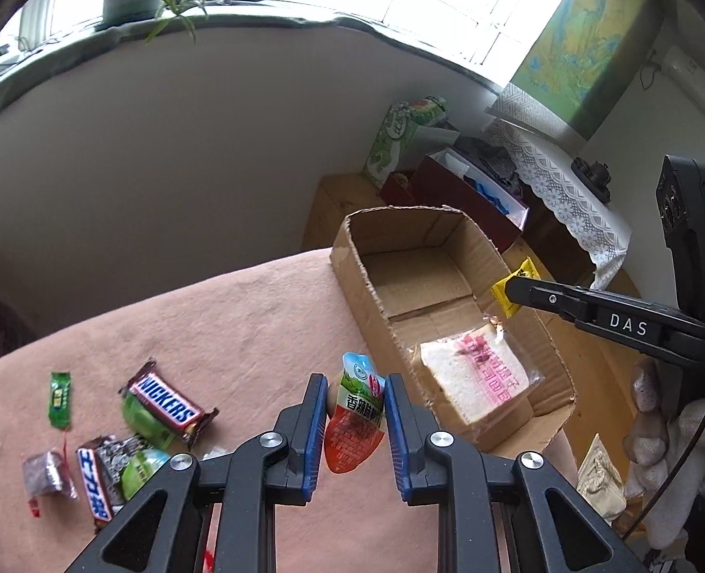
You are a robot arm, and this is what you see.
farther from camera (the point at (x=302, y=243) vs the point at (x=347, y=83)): The point at (x=302, y=243).
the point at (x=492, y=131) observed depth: 96.1 centimetres.
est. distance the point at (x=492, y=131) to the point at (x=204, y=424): 123.8 centimetres.
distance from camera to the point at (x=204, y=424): 17.5 centimetres.
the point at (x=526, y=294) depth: 17.4 centimetres.
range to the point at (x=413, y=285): 31.7 centimetres.
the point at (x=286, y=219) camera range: 88.3 centimetres.
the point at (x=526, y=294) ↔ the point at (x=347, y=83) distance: 64.4 centimetres.
